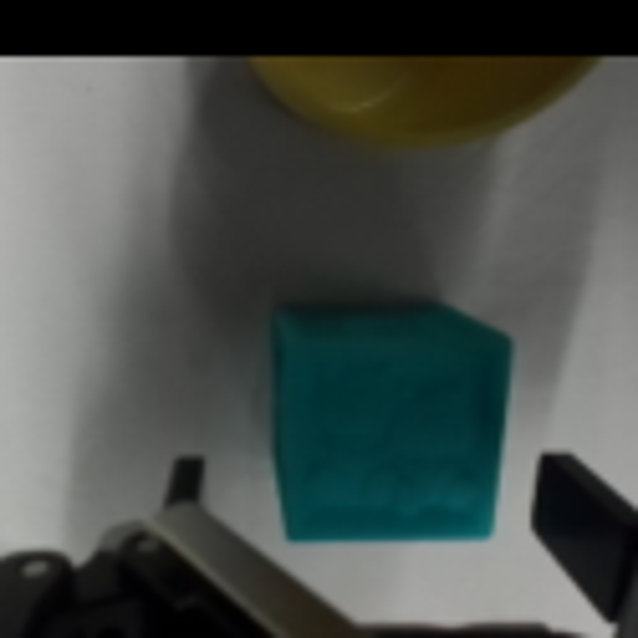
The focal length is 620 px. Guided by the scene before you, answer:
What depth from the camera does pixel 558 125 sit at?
20.3 centimetres

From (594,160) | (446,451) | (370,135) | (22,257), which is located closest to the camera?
(370,135)

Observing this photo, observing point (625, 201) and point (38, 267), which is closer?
point (38, 267)

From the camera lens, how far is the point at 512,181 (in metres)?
0.204

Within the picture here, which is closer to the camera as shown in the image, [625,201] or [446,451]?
[446,451]

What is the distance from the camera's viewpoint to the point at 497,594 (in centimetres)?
23.2

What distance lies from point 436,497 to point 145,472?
0.099 metres

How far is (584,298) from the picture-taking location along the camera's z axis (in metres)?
0.215

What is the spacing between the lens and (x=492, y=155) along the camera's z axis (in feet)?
0.661

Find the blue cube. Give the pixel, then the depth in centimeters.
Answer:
[390, 421], 15.8 centimeters

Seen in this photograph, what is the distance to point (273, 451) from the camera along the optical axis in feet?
0.682

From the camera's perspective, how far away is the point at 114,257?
190 mm

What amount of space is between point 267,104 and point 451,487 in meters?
0.121

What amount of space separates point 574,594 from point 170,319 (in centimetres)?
18.3

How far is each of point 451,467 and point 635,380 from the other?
96 millimetres

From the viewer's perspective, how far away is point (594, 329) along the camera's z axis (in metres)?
0.217

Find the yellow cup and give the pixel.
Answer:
(421, 89)

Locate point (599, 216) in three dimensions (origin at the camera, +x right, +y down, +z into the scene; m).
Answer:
(0.087, -0.031, 0.210)

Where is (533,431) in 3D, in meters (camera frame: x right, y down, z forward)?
(0.074, 0.040, 0.221)
